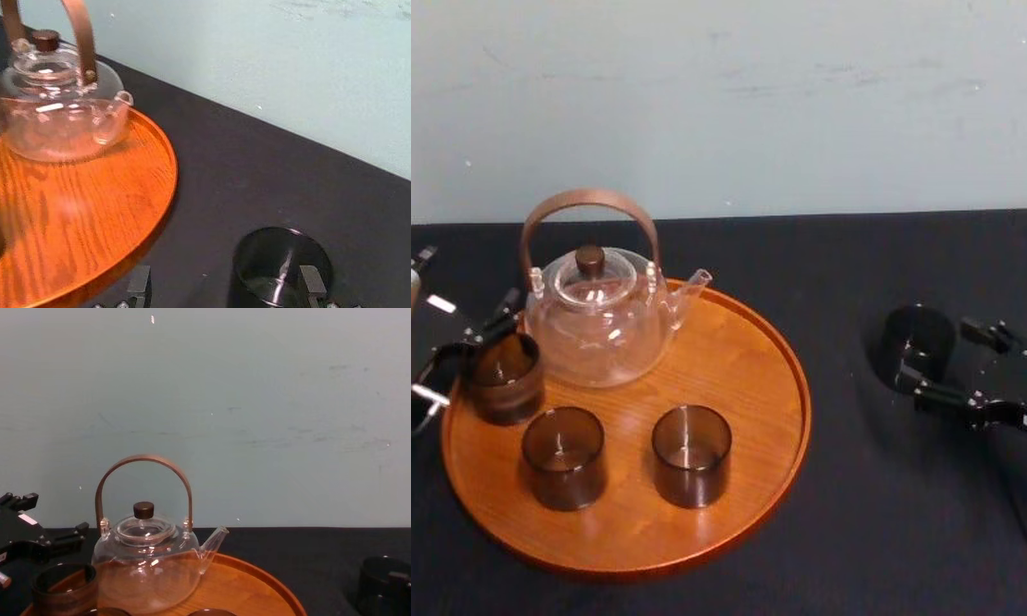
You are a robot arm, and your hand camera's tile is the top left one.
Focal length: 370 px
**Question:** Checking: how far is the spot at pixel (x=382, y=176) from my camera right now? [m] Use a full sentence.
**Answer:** The spot at pixel (x=382, y=176) sits 0.405 m from the camera.

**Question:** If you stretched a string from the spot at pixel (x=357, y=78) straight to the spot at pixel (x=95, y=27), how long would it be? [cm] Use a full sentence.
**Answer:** The Euclidean distance from the spot at pixel (x=357, y=78) to the spot at pixel (x=95, y=27) measures 45.4 cm.

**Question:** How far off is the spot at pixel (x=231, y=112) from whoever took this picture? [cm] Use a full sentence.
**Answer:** Relative to the camera, the spot at pixel (x=231, y=112) sits at a depth of 50.9 cm.

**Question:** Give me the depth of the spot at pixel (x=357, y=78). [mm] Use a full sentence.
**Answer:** The z-distance from the camera to the spot at pixel (x=357, y=78) is 407 mm.

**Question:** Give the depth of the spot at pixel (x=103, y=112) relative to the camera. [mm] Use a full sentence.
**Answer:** From where the picture was taken, the spot at pixel (x=103, y=112) is about 369 mm away.

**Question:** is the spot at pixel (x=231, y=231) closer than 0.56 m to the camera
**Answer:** Yes.

